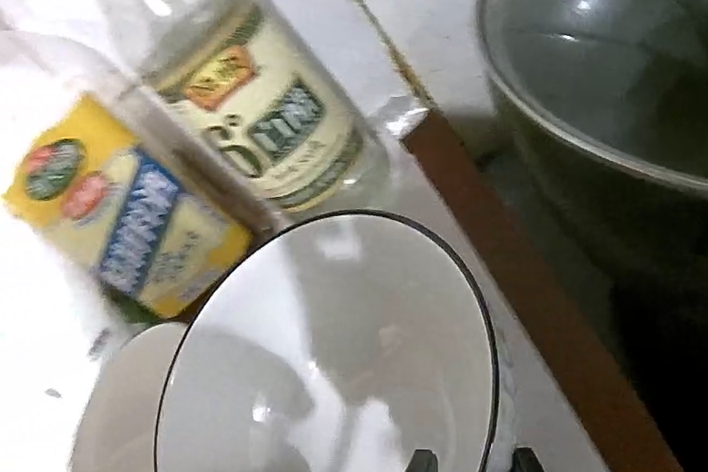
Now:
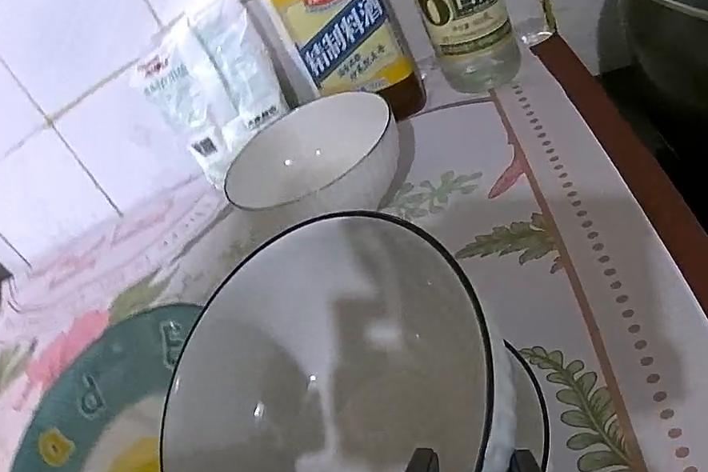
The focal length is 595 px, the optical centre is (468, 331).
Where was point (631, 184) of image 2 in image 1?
[578, 408]
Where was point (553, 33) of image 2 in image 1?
[428, 108]
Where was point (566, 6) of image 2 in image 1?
[437, 66]
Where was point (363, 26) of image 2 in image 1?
[158, 216]
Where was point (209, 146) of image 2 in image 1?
[56, 392]
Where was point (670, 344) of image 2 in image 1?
out of view
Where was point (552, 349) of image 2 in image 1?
out of view
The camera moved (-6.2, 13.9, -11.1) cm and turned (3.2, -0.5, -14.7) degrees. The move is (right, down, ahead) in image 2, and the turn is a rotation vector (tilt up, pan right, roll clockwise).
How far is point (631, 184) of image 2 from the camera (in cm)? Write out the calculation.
Same point in image 1: (578, 408)
Lens distortion: too large to triangulate
Depth by eye ≈ 33.5 cm
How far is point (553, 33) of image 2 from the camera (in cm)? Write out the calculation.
Same point in image 1: (428, 108)
Lens distortion: too large to triangulate
Depth by eye ≈ 46.6 cm
